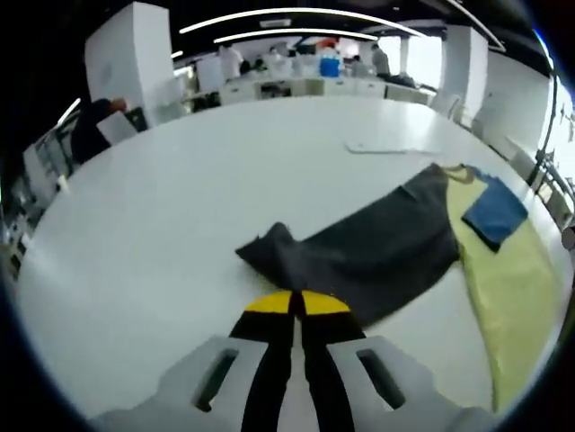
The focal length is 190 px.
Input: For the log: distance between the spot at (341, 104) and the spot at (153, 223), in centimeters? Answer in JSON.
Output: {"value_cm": 70.7}
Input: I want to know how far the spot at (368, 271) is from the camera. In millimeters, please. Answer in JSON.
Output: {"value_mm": 164}
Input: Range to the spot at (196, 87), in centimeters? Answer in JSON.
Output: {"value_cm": 164.3}
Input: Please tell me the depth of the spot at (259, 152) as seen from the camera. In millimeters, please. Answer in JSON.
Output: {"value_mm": 358}
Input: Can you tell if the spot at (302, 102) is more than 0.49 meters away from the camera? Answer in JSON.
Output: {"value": true}
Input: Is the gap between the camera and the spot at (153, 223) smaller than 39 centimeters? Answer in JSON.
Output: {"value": true}
